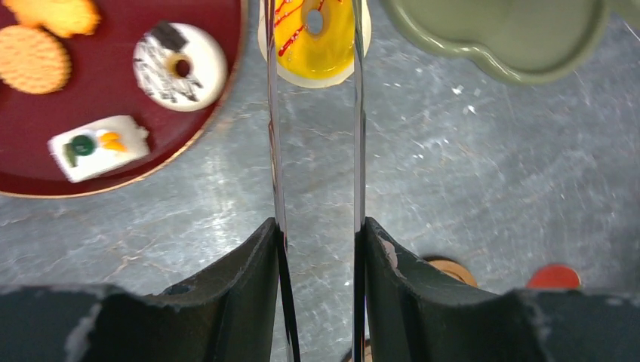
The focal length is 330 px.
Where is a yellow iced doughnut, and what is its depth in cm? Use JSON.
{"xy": [314, 56], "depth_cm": 17.0}
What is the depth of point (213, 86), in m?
0.26
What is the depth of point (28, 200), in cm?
27.3
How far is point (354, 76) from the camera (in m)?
0.30
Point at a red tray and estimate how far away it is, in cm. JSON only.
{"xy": [100, 94], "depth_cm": 26.7}
